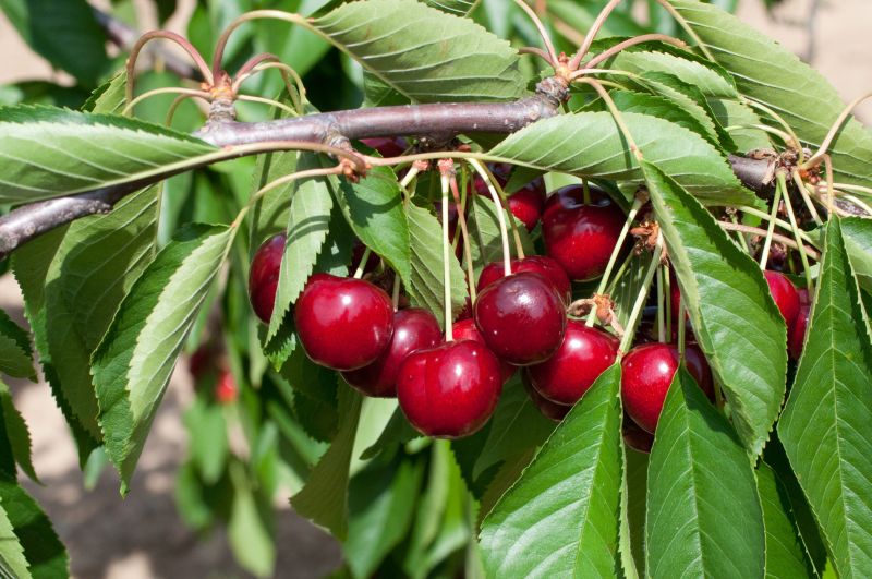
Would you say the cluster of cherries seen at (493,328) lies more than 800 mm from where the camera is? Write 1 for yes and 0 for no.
0
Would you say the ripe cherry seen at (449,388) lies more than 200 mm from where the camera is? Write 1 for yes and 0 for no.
1
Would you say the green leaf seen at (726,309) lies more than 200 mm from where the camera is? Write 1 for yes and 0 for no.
1
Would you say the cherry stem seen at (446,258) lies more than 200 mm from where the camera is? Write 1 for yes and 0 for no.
1
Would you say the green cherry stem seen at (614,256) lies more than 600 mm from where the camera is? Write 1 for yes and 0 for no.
0
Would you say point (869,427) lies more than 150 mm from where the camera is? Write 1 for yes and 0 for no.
1
